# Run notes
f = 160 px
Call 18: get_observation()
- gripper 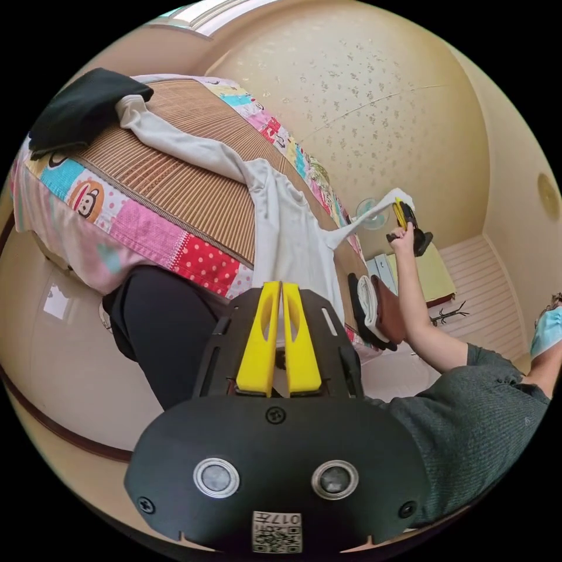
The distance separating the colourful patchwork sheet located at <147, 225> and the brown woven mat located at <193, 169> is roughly 18.5 cm.
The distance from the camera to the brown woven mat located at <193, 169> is 27.8 cm.
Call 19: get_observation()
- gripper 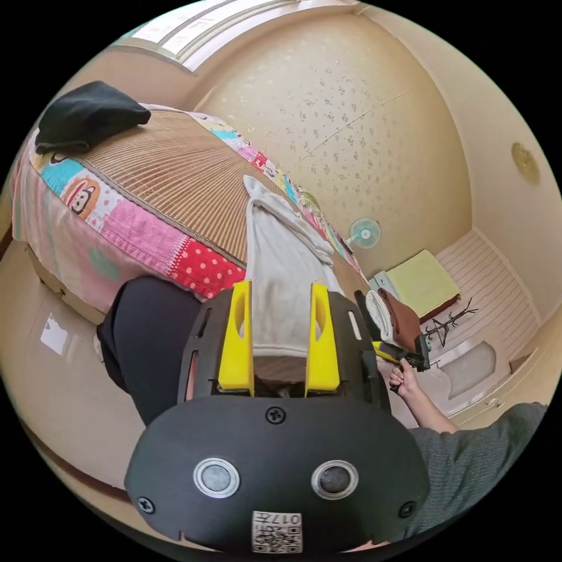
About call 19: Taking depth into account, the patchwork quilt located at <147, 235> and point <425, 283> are 272.8 cm apart.
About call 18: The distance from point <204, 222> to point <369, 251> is 254.1 cm.
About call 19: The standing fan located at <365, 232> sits 153.2 cm from the camera.
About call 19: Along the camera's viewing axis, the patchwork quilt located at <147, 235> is 17.1 cm out.
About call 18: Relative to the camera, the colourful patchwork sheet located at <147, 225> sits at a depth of 19.2 cm.
